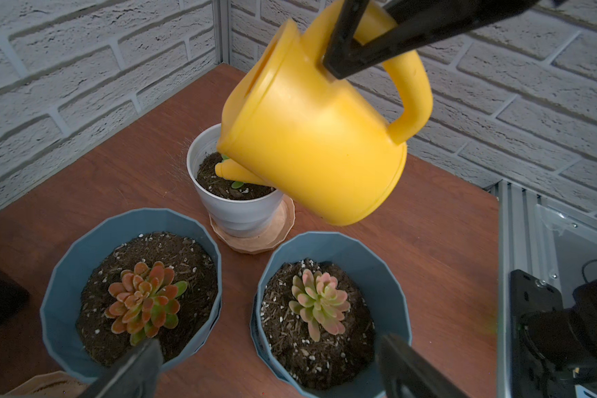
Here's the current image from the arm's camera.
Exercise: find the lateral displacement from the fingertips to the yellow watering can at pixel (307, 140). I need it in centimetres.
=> About 2.2 centimetres to the right, I think.
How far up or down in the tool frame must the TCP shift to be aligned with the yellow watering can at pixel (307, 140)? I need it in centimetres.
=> The gripper should go 6.0 centimetres up.
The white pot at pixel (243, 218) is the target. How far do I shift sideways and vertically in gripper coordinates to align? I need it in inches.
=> Move 1.4 inches to the left and 1.8 inches down.
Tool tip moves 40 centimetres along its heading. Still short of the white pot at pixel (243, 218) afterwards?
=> no
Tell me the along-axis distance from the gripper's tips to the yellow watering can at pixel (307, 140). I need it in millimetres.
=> Something like 84 millimetres.
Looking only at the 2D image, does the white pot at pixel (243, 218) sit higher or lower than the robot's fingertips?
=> The white pot at pixel (243, 218) is higher in the 2D image.
